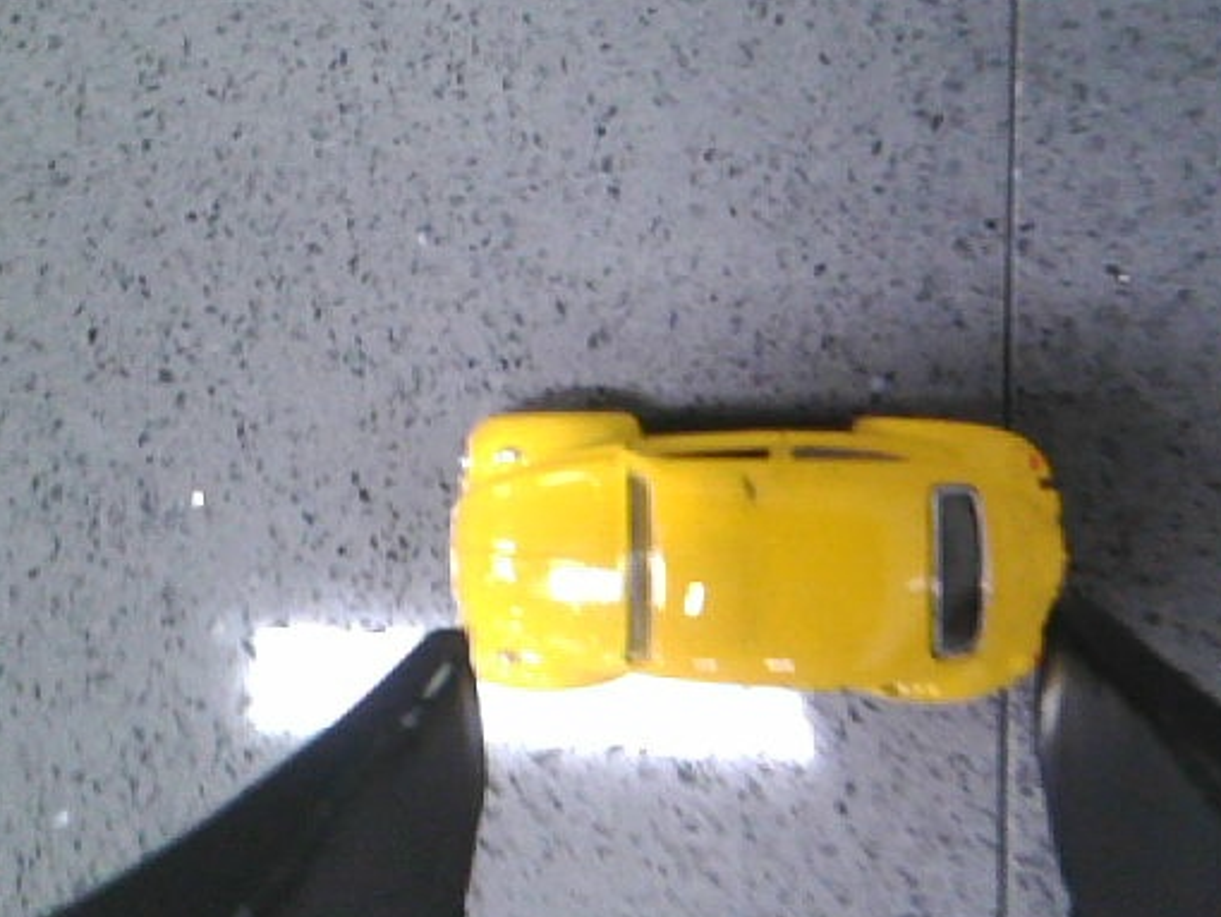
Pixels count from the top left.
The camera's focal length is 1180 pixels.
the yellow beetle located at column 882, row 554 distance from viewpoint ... 17.9 cm
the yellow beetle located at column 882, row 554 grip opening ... 3.9 cm
